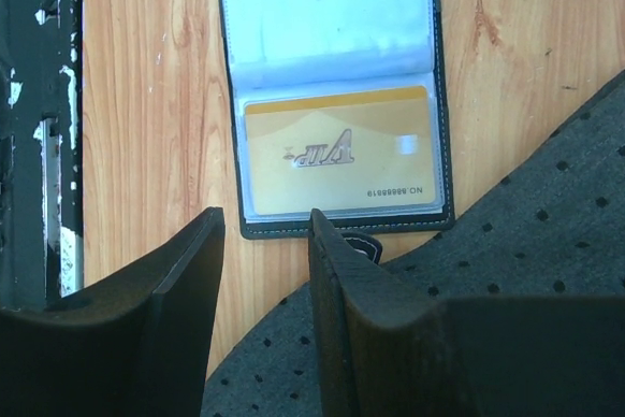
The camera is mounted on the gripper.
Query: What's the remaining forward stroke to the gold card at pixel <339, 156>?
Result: 0.060 m
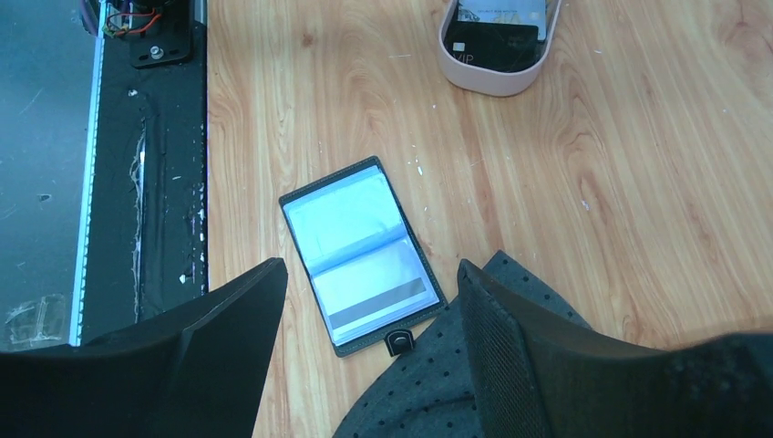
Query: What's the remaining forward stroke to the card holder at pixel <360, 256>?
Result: 0.117 m
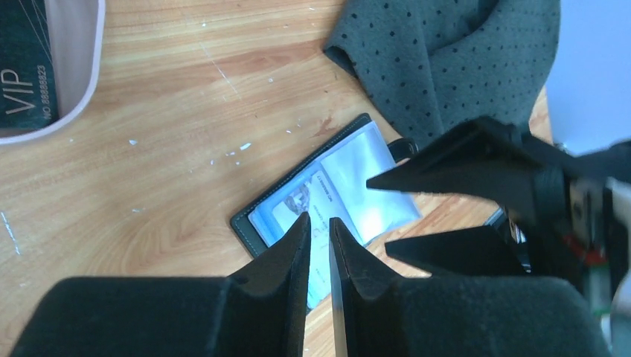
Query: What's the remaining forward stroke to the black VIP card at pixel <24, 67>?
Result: 0.048 m
